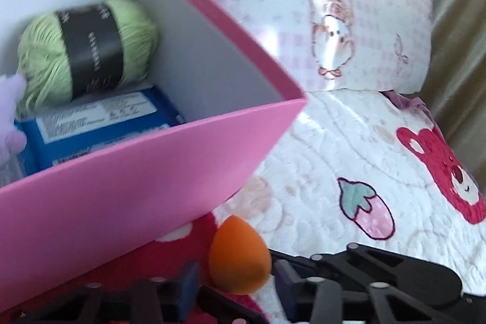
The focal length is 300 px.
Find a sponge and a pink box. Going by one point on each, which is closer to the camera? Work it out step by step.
Sponge: pixel (241, 261), depth ≈ 17.3 cm
Pink box: pixel (13, 243), depth ≈ 8.3 cm
Comparison: 8.3 < 17.3
Answer: pink box
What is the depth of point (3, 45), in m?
0.161
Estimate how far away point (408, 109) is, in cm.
46.4
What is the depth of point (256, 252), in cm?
17.6
